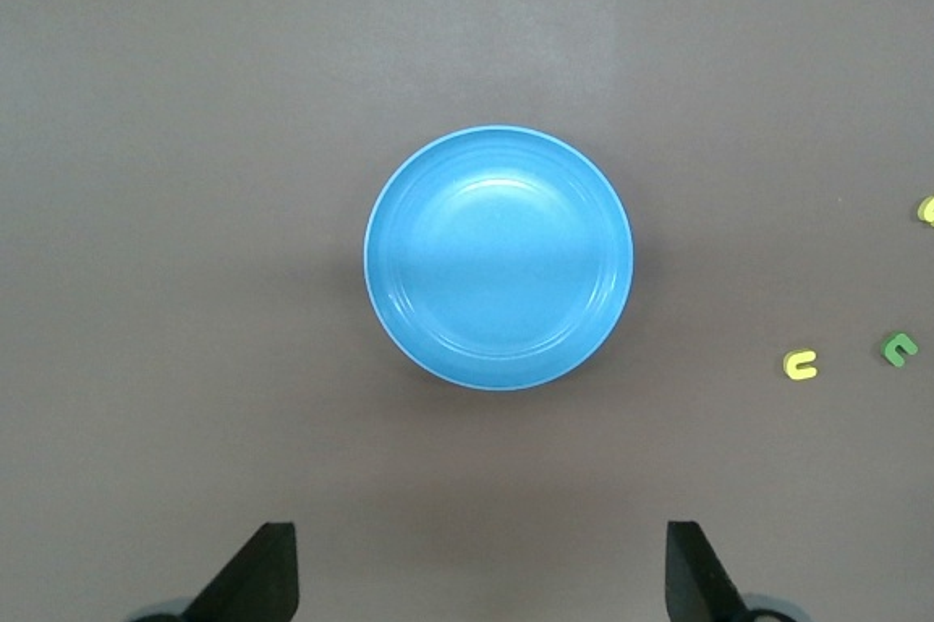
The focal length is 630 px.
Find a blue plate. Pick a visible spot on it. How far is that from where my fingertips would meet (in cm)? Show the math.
Where the fingertips would meet: pixel (483, 535), depth ≈ 16.4 cm
Blue plate: pixel (497, 250), depth ≈ 47.3 cm
Ahead = object depth - fingertip depth = 47.3 - 16.4 = 30.9 cm
Right of the fingertips ≈ -0.9 cm
Down from the fingertips ≈ -9.9 cm
Distance = √(ahead² + right² + down²) = √(30.9² + (-0.9)² + (-9.9)²) = 32.5 cm
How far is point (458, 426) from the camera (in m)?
0.51
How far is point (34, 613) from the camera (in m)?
0.53
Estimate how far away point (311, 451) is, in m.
0.51
